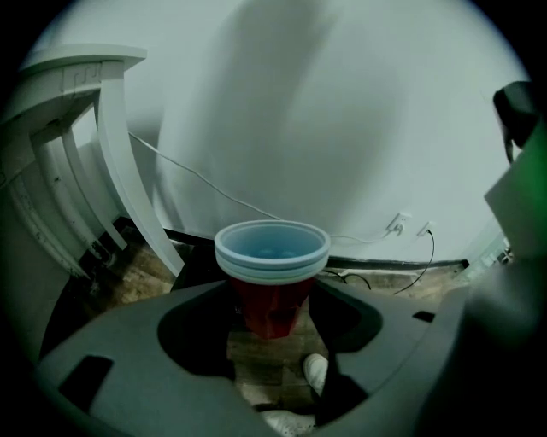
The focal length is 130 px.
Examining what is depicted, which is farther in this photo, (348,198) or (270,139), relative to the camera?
(348,198)

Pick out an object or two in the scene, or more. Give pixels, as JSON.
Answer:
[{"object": "white shoe", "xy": [314, 370]}]

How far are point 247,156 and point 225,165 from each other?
73 mm

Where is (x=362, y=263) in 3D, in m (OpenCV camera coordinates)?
(0.486, 0.250, 0.623)

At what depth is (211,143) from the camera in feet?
0.999

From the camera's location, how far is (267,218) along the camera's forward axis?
0.465m

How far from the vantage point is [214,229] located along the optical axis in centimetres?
52.2

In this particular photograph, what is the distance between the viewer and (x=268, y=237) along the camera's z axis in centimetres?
9.9

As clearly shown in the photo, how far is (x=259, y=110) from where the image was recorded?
253 mm

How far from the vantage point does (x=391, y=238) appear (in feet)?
1.674

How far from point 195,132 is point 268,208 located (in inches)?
12.70

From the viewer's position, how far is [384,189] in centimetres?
35.6

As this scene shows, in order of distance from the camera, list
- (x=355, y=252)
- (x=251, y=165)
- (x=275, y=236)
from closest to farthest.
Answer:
(x=275, y=236)
(x=251, y=165)
(x=355, y=252)

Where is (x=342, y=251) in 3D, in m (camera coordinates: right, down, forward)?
(0.319, 0.157, 0.571)

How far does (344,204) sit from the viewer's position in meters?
0.407

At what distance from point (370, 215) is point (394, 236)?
0.831ft

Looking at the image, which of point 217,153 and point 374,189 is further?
point 374,189

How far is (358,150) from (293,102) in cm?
20.9
